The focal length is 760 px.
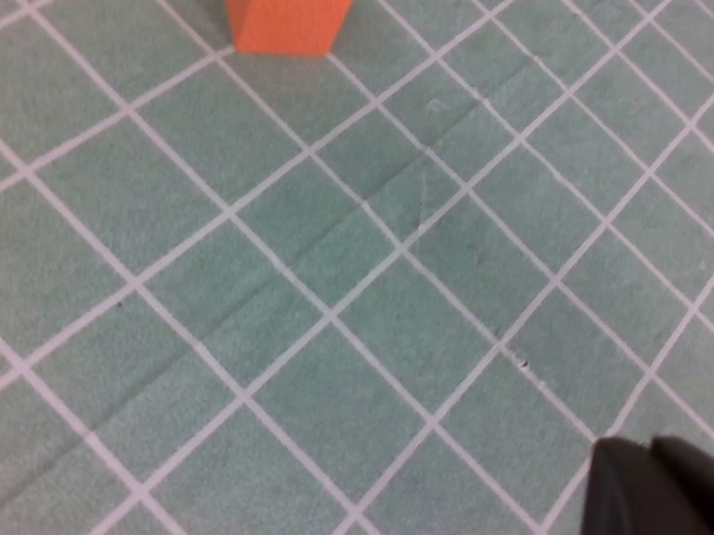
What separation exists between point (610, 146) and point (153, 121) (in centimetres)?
19.2

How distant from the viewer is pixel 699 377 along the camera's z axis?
0.297 meters

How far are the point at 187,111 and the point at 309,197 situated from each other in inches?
2.00

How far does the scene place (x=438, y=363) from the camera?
25.8cm

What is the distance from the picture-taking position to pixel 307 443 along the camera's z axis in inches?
9.06

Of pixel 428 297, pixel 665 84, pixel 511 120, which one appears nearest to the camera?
pixel 428 297

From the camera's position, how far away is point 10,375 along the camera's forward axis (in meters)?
0.208

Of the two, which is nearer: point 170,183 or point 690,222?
point 170,183

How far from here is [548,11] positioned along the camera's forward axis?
35.2cm

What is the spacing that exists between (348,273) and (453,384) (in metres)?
0.052

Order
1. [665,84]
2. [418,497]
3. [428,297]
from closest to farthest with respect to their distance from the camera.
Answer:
[418,497], [428,297], [665,84]

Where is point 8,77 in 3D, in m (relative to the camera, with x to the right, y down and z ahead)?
(-0.111, -0.061, 0.243)

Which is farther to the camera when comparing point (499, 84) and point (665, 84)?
point (665, 84)

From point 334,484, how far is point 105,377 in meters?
0.075

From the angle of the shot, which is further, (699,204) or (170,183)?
(699,204)

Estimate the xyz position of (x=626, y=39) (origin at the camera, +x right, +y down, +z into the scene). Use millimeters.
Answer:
(125, -106, 364)

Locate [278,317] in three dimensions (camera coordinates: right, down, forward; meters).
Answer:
(-0.025, 0.016, 0.243)

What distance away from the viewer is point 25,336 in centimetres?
21.3

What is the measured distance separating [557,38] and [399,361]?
0.180 metres

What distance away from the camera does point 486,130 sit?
30.9 centimetres

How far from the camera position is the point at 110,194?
0.239 m

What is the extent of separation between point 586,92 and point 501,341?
0.133m

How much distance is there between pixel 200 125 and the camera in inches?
10.30
